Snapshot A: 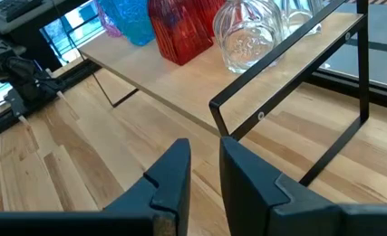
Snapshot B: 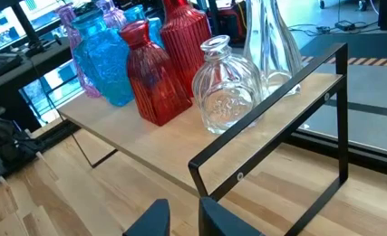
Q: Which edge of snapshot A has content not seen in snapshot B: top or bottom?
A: bottom
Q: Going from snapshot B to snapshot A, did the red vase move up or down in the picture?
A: up
